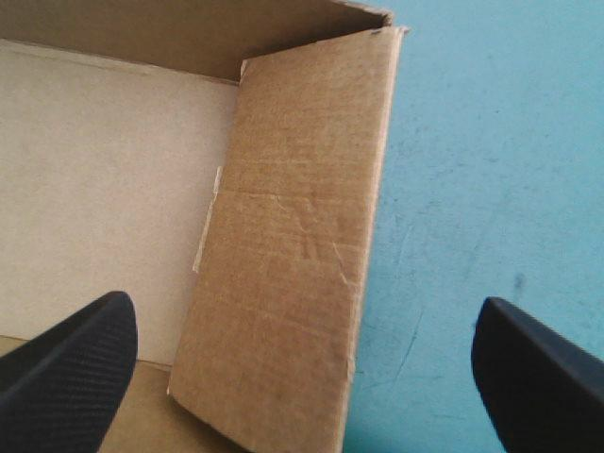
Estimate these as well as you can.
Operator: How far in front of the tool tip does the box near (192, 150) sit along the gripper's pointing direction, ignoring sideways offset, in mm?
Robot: About 182mm.
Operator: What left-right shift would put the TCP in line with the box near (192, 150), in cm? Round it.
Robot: 7cm to the left.
